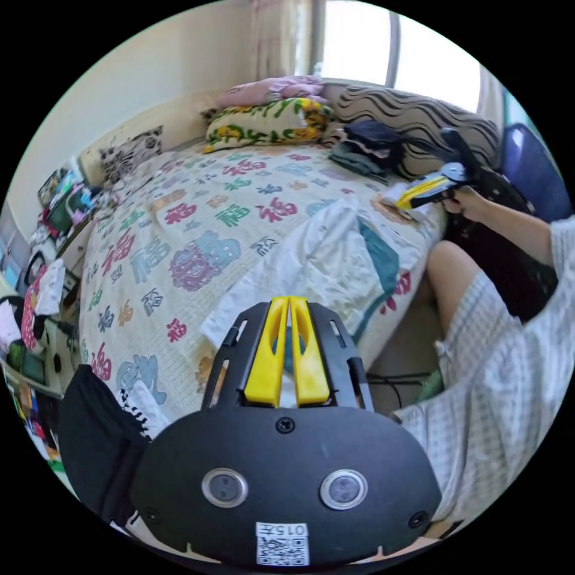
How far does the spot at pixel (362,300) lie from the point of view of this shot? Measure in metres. 0.412 m.
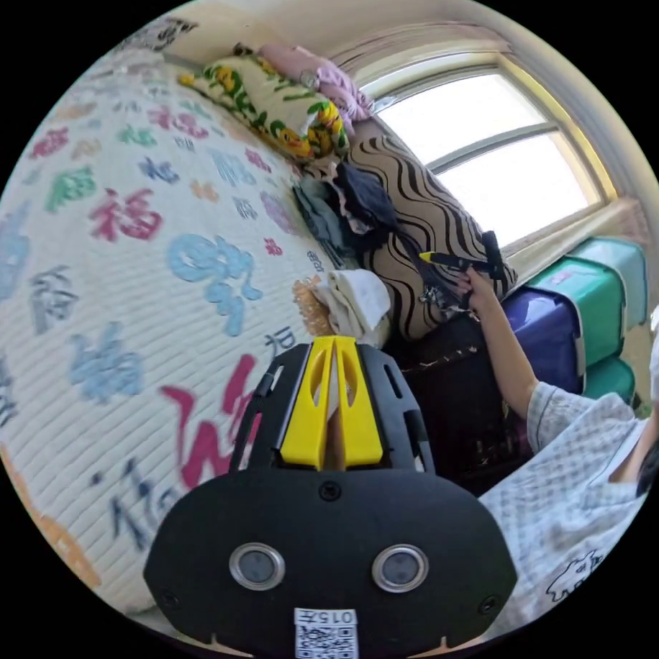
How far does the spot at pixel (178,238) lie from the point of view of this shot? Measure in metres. 0.288 m.
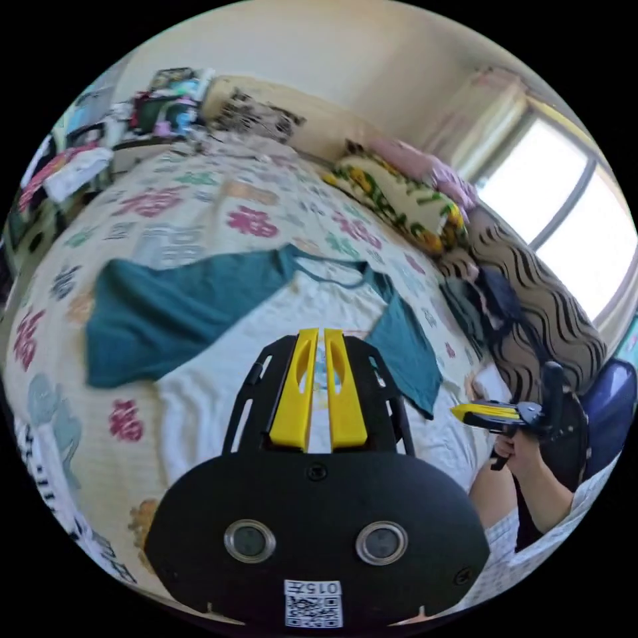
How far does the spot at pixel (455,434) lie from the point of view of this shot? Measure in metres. 0.369 m.
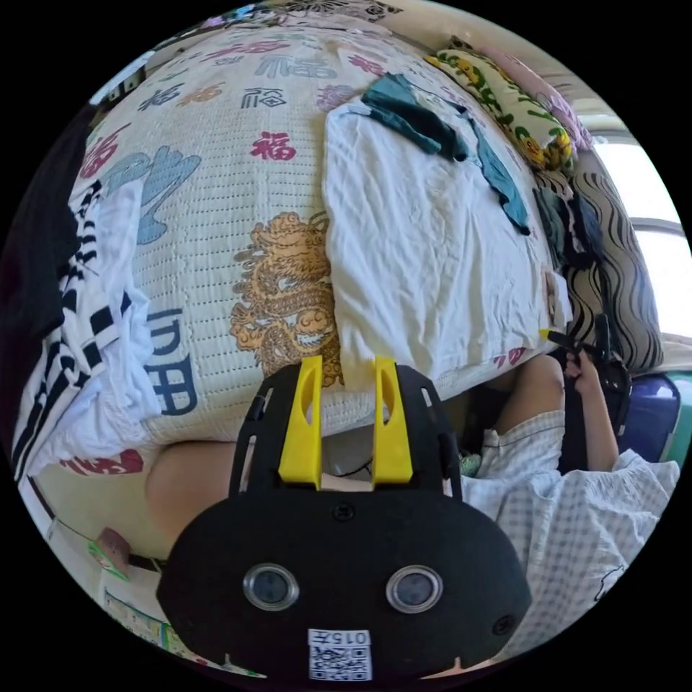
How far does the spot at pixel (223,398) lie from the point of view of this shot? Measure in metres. 0.174 m.
